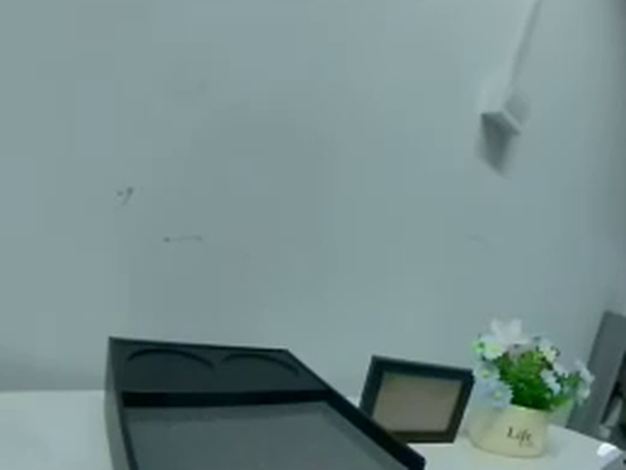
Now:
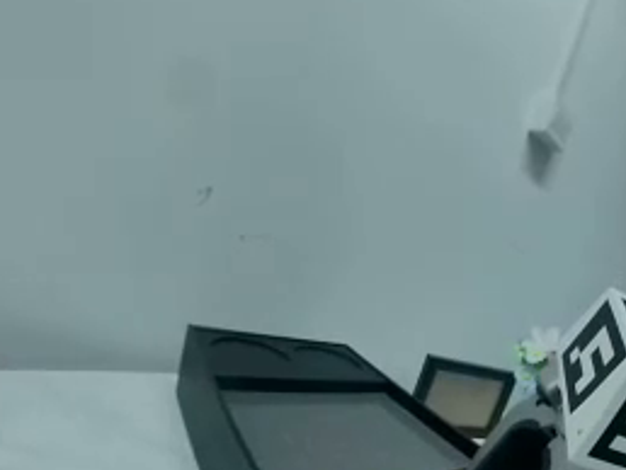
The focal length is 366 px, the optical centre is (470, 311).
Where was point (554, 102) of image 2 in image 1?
[508, 84]
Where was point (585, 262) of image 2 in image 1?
[547, 253]
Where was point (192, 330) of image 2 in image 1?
[113, 343]
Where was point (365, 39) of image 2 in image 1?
[295, 23]
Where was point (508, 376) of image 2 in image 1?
[466, 375]
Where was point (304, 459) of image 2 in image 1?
out of view
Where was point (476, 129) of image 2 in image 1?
[424, 114]
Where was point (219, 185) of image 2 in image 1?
[140, 186]
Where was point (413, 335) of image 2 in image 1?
[364, 340]
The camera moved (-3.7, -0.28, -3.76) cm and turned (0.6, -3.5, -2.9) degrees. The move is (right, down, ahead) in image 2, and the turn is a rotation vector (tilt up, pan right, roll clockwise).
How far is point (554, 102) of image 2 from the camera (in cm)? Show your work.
Match in image 1: (508, 84)
Lens distortion: too large to triangulate
Depth ~ 66.6 cm
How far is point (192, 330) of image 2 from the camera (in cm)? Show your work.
Match in image 1: (113, 343)
Lens distortion: too large to triangulate
Depth ~ 31.5 cm
